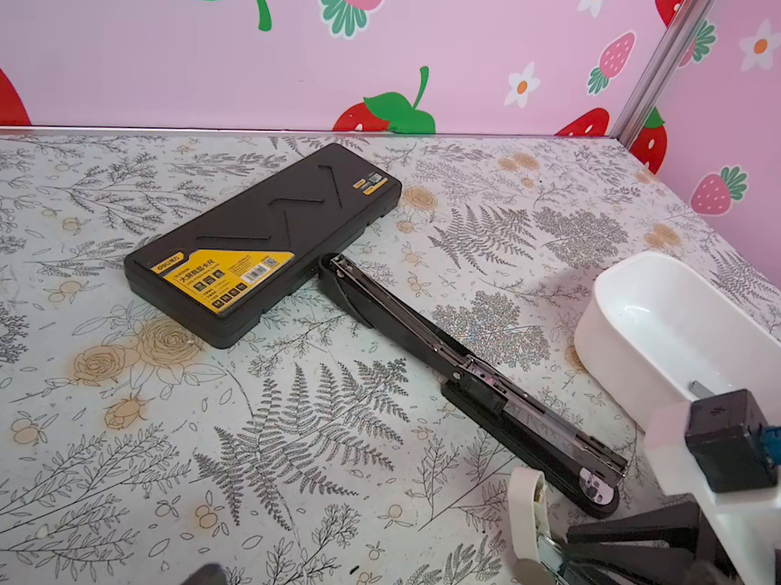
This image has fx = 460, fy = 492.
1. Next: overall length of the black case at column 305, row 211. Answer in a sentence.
The longest visible dimension of the black case at column 305, row 211 is 243mm.
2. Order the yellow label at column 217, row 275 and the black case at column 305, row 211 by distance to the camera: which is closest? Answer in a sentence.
Checking the yellow label at column 217, row 275 against the black case at column 305, row 211, the one with less depth is the yellow label.
